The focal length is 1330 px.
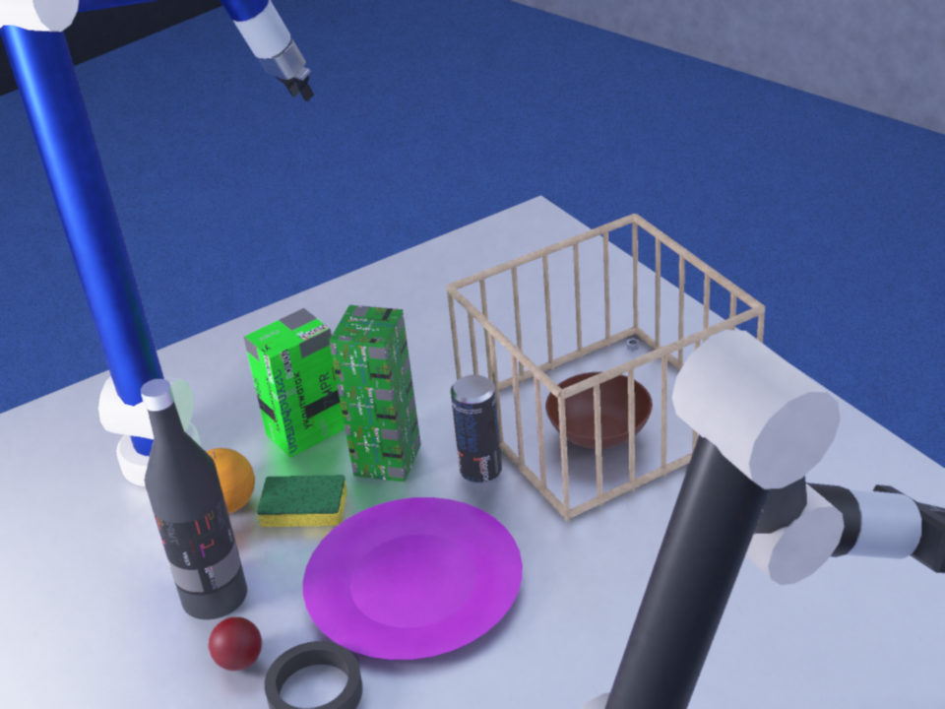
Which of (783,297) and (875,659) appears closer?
(875,659)

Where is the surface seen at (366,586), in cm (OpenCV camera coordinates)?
(-12.0, 26.2, 150.6)

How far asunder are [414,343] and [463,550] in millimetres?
423

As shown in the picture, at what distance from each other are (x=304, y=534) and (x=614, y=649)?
40.5cm

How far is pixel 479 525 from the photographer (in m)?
1.56

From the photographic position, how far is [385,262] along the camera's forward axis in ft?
6.74

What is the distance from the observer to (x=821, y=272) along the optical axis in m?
3.51

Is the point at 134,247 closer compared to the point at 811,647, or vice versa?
the point at 811,647

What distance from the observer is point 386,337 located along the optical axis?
1.53m

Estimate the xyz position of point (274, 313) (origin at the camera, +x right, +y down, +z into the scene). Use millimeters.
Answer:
(-292, -60, 1965)

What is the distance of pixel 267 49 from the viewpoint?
6.107ft

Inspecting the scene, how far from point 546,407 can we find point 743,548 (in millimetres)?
687

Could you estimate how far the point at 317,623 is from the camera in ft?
4.77

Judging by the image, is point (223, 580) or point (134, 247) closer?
point (223, 580)

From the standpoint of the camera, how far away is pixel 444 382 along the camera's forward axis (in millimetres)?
1801

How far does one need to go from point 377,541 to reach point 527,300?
51.7cm

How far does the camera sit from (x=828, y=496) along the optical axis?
1.15m
